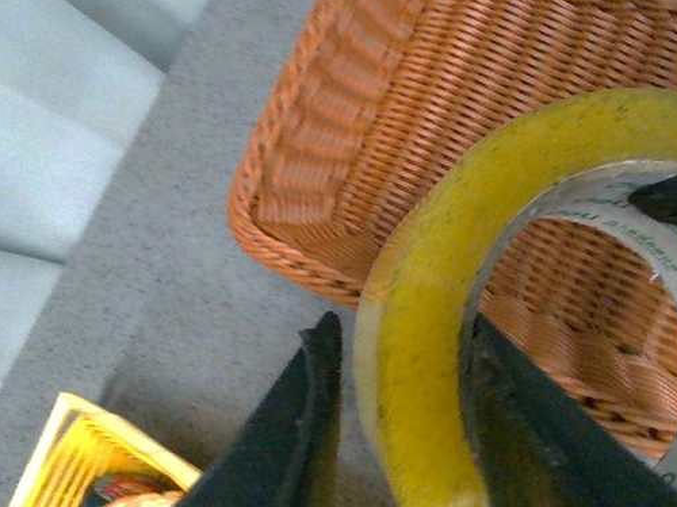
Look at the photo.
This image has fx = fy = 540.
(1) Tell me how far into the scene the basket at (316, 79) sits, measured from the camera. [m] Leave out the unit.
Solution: 0.293
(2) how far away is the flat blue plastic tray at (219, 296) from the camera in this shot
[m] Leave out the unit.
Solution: not in the image
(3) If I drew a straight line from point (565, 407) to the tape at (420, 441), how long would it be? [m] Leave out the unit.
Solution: 0.026
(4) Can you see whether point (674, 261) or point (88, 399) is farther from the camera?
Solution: point (88, 399)
